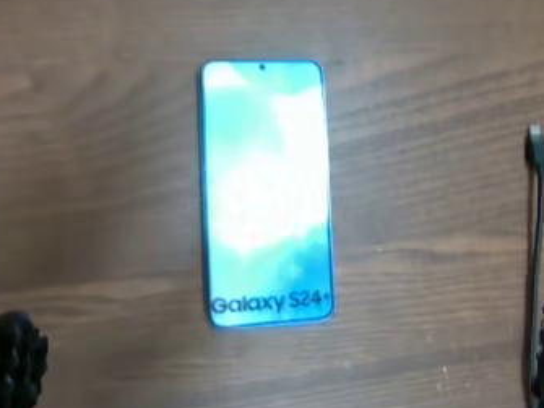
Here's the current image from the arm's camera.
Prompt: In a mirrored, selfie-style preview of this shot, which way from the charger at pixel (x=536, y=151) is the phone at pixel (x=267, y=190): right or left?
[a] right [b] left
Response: [a] right

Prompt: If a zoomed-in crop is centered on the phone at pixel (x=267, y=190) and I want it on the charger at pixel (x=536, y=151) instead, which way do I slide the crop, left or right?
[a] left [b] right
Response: [b] right

